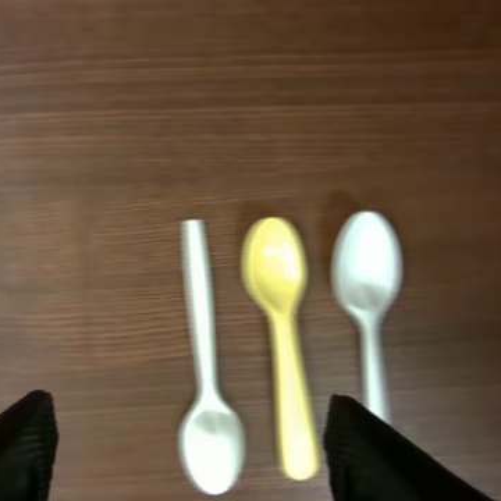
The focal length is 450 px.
In the camera view, is neither 'the gripper is left of the narrow handle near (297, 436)' nor 'the narrow handle is right of the gripper' false?
yes

Which of the gripper's sides, left or right, faces away from the narrow handle from the wrist camera's view?
left

